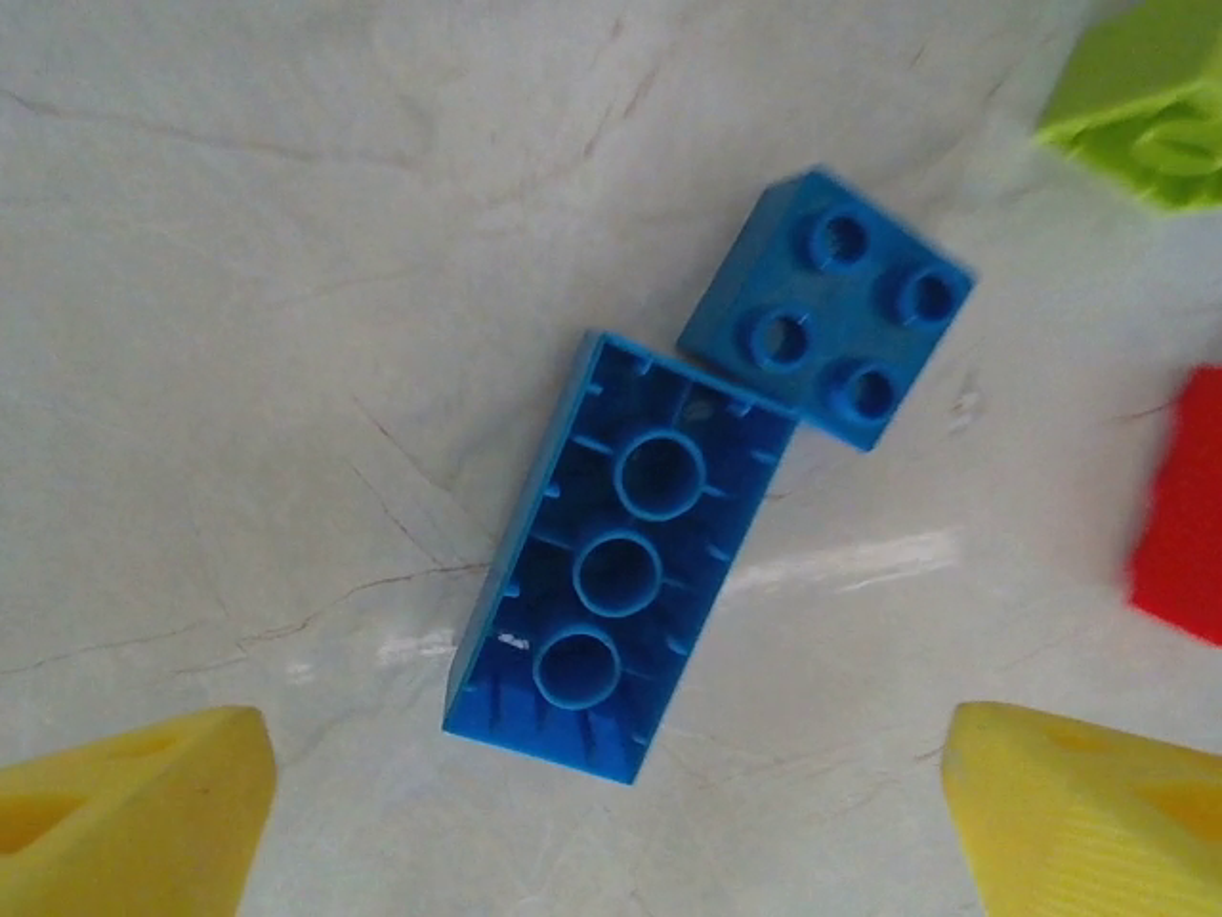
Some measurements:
What gripper opening do I need for the small blue brick at x=829, y=306? Report lengths in centimetres. A rough figure will do.
=> 3
